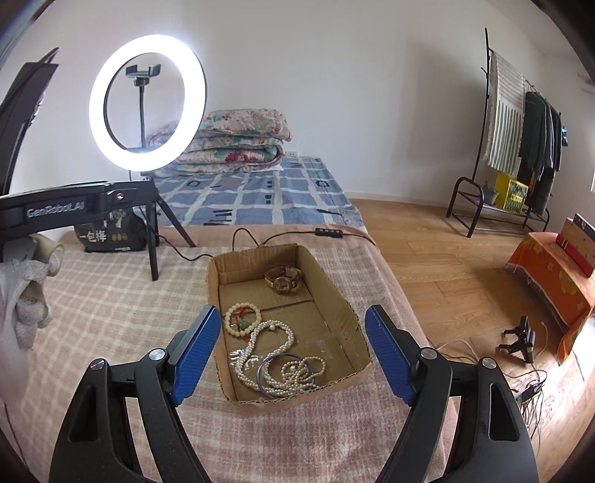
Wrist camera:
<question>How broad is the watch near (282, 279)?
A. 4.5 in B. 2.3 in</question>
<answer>B.</answer>
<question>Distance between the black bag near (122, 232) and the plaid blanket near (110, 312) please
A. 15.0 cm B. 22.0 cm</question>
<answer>B.</answer>
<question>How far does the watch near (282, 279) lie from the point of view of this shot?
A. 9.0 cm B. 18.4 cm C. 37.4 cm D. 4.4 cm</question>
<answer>C.</answer>
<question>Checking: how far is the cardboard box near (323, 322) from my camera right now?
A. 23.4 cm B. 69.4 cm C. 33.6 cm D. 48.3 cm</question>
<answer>C.</answer>
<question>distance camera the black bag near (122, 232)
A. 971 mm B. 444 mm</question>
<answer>B.</answer>
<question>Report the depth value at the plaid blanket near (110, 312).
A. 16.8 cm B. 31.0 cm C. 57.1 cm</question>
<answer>B.</answer>
